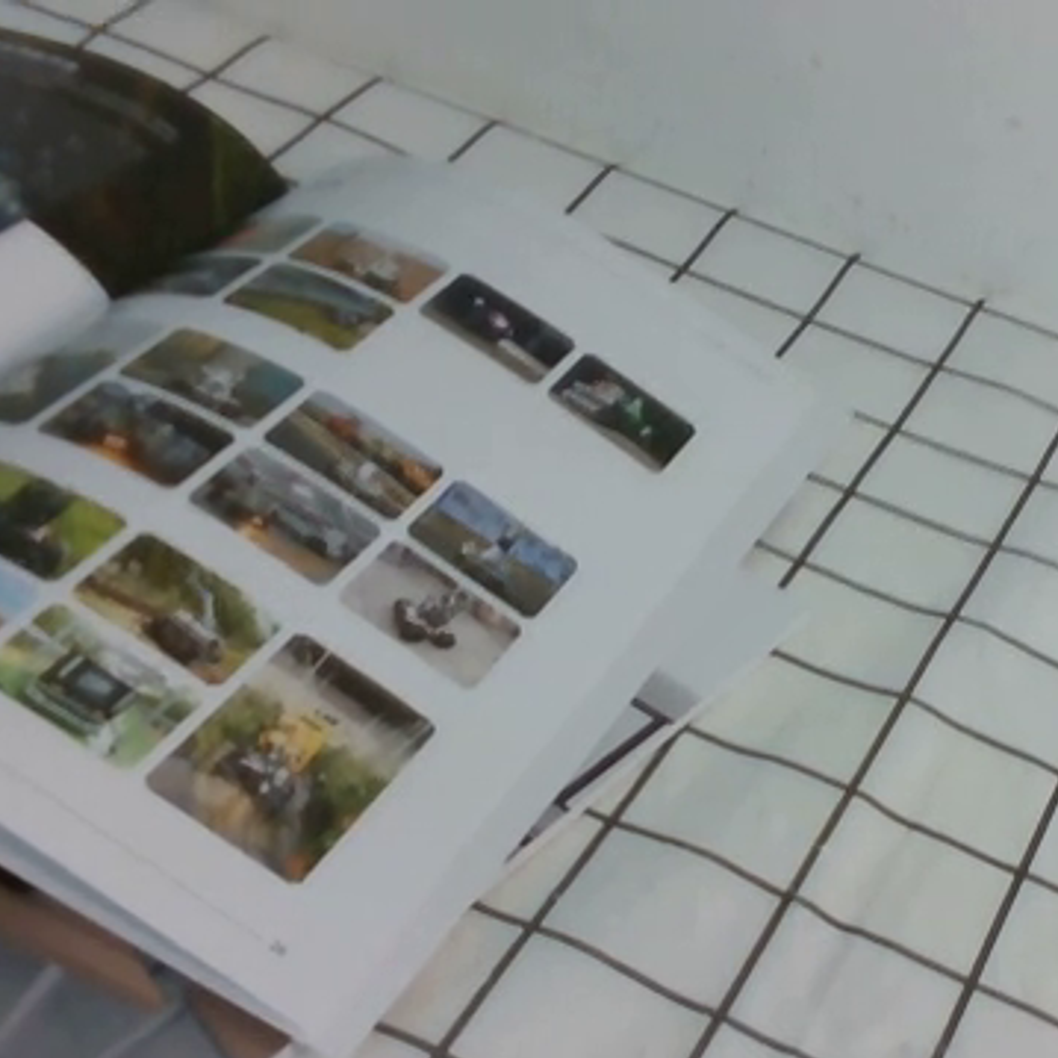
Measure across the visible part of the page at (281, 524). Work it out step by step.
Physical size ≈ 18.1 cm
Edges: (57, 352), (586, 758)
Apparent size = √((586 − 57)² + (758 − 352)²) = 667 px
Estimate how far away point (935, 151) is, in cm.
61.6
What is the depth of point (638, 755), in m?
0.46
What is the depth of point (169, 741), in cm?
39.4
